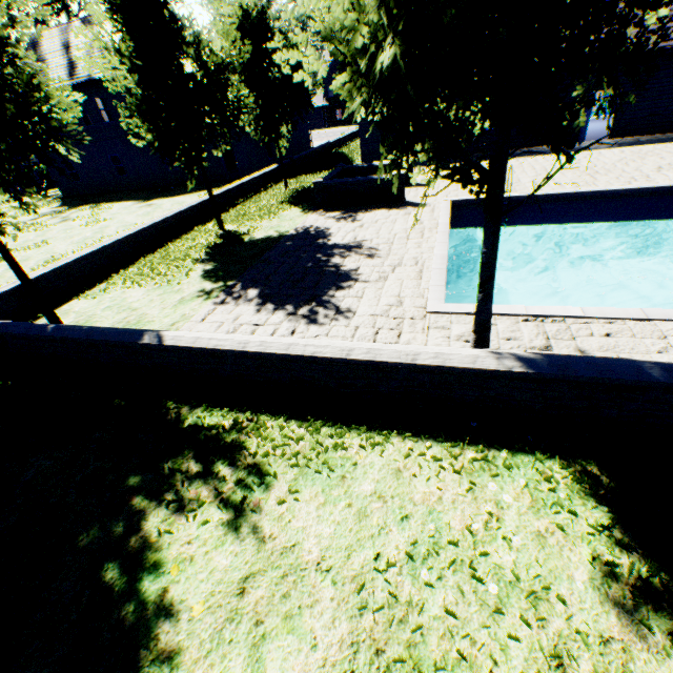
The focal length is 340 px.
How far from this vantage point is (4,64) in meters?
5.69

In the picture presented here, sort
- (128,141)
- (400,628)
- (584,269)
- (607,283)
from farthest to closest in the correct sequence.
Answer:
1. (128,141)
2. (584,269)
3. (607,283)
4. (400,628)

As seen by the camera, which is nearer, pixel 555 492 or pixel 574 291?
pixel 555 492

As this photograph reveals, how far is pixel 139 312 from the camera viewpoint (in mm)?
8016

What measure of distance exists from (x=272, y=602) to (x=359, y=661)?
2.71ft

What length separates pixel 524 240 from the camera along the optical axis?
12.3m

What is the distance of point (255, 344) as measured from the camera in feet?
15.6

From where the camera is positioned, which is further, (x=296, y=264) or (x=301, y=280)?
(x=296, y=264)

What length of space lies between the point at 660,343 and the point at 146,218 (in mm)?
19714

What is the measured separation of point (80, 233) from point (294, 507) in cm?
1845

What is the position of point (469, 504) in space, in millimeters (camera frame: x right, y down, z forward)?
(1326, 1672, 3355)

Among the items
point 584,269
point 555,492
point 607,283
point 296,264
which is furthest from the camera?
point 584,269

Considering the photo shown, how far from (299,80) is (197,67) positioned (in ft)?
35.9

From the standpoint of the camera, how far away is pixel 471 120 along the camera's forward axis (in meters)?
4.07

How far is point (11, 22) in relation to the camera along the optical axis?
5.12 m

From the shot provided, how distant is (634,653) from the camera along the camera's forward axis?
2.37 m

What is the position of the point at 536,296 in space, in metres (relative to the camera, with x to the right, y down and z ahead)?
(6.34, -1.28, 10.65)

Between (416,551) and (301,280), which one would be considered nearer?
(416,551)

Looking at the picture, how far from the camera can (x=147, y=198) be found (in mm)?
22344

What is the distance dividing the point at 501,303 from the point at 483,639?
9.80 m

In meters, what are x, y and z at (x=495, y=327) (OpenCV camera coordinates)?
(2.68, -0.15, 5.66)

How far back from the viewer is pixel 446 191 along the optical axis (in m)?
13.3

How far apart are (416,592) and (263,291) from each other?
658cm
